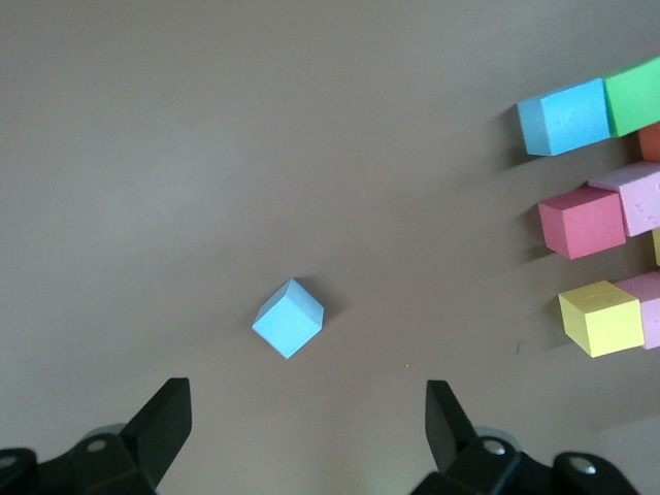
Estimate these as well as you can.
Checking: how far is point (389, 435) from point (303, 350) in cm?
Approx. 18.7 centimetres.
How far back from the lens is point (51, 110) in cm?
Approx. 47.4 centimetres.
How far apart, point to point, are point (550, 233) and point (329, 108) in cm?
Approx. 30.1 centimetres.
